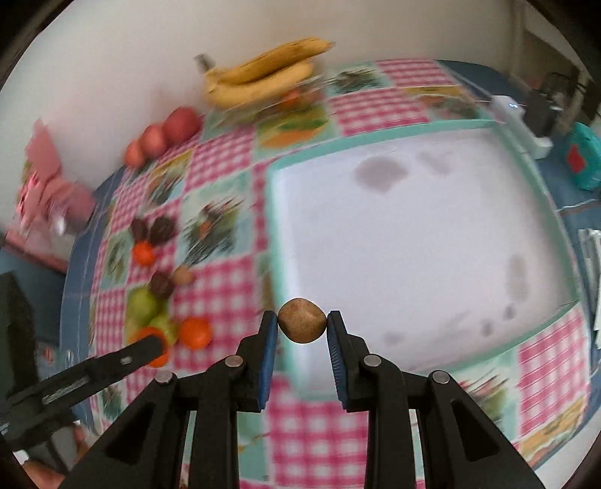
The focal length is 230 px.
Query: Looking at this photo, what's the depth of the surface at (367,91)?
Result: 0.286 m.
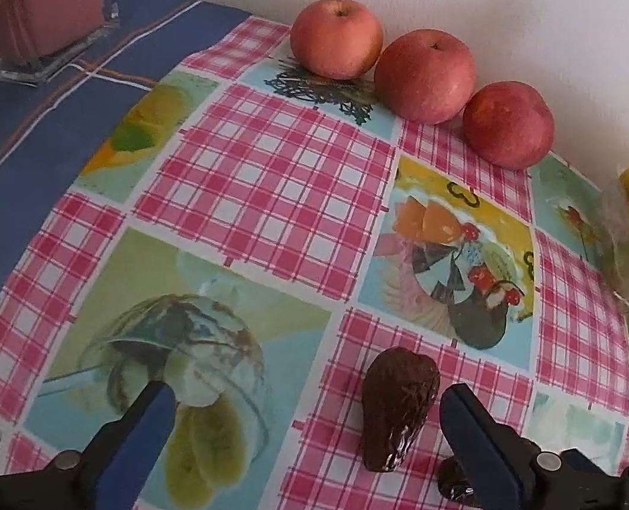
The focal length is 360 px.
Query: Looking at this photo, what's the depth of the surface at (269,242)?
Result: 0.181 m.
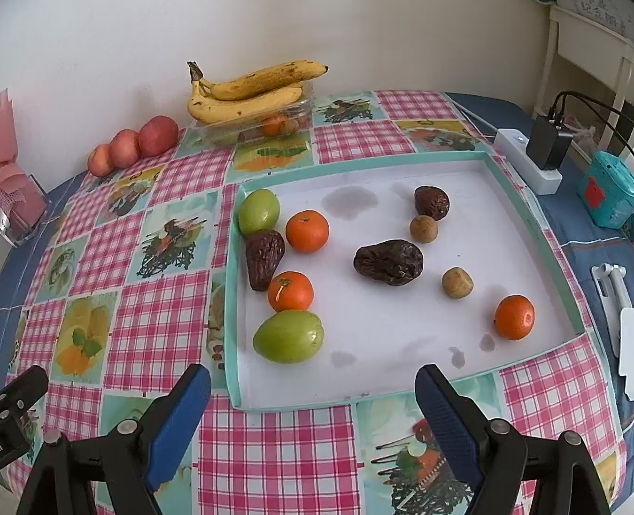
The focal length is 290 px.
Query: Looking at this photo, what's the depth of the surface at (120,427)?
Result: 0.060 m.
